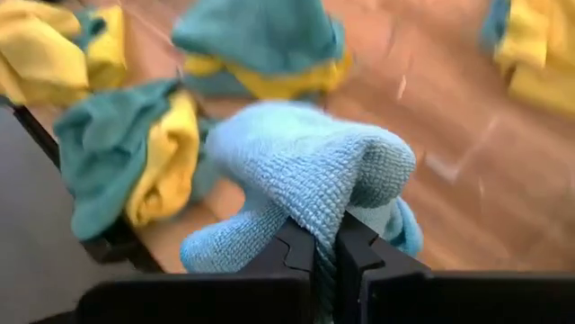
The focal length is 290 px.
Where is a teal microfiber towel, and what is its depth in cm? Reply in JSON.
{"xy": [494, 27], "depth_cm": 34.8}
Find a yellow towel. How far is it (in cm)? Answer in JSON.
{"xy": [163, 190], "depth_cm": 33.4}
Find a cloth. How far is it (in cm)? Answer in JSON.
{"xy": [102, 127], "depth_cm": 32.6}
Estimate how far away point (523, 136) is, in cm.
32.9
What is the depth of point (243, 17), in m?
0.319
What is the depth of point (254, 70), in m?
0.332
